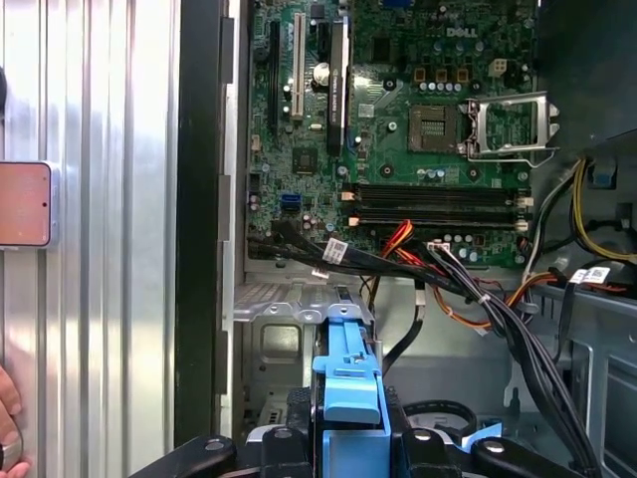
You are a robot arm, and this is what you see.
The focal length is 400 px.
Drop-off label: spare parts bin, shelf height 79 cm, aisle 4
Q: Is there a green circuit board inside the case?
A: Yes, there is
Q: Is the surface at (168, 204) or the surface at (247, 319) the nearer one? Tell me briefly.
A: The surface at (247, 319), by the look of it.
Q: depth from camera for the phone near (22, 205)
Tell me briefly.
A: It's about 351 millimetres away.
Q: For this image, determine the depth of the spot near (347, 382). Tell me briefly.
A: Close to 130 millimetres.
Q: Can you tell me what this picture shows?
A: A gripper with a light-blue plastic part reaches into an open computer case containing a green Dell motherboard and bundles of cables, with a phone and part of a hand off to the left.
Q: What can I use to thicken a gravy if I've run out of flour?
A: Cornstarch mixed with cold water
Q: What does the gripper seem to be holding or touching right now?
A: A light-blue plastic part
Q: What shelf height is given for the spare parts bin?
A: The shelf height given is 79 cm.
